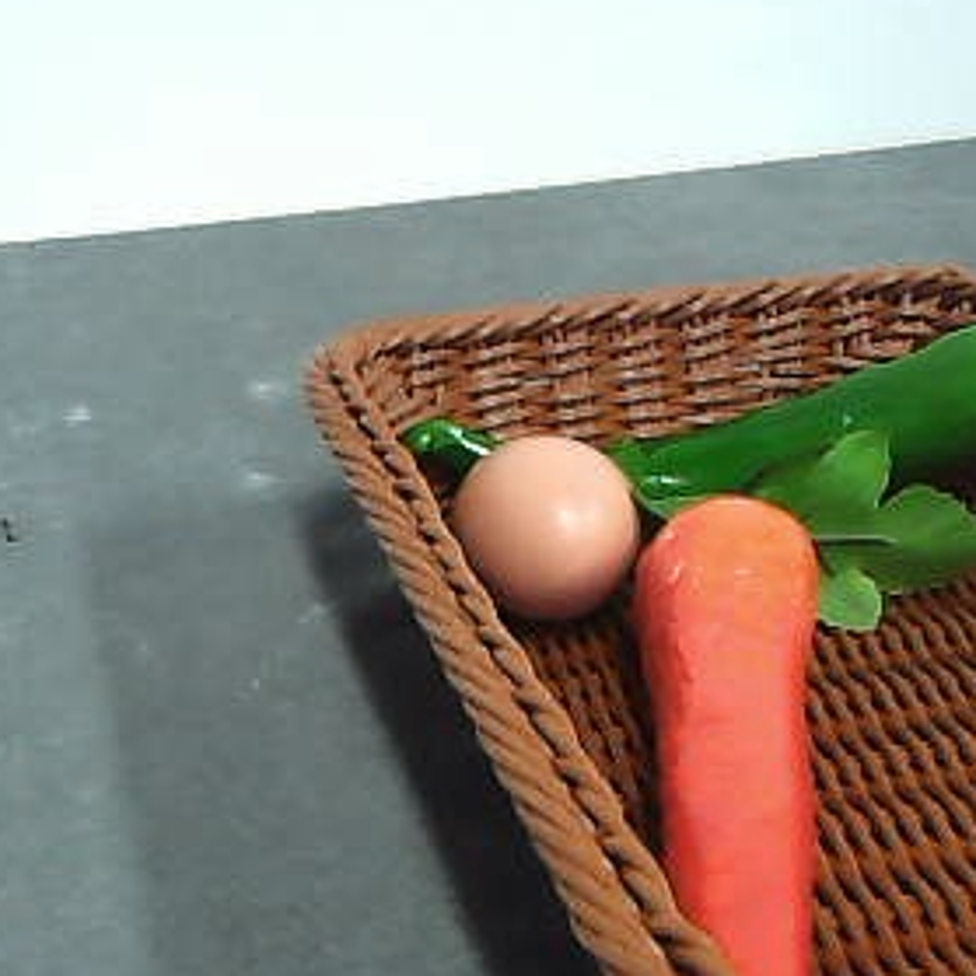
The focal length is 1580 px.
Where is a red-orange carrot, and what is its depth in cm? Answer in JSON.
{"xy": [729, 571], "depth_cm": 32.8}
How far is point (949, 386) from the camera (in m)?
0.384
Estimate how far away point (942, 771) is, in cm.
33.6
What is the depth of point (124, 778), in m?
0.365
